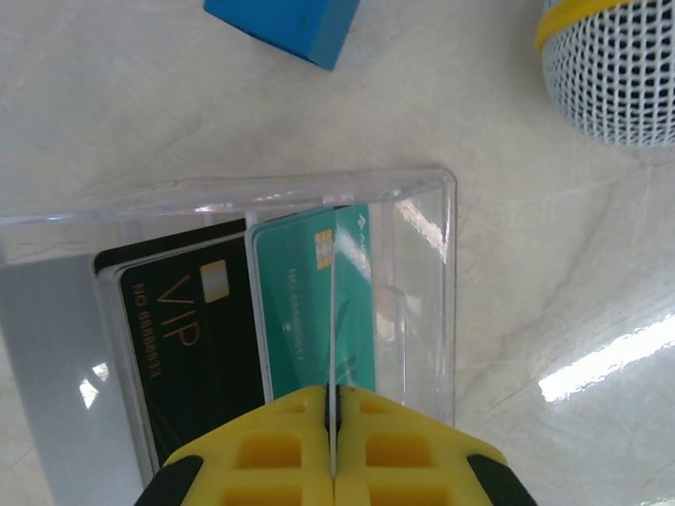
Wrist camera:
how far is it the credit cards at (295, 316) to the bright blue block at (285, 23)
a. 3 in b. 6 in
a.
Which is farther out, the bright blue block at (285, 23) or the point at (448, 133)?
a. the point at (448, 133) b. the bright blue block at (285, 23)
a.
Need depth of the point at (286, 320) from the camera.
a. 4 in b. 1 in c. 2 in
a.
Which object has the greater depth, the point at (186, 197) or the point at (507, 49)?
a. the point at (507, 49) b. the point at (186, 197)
b.
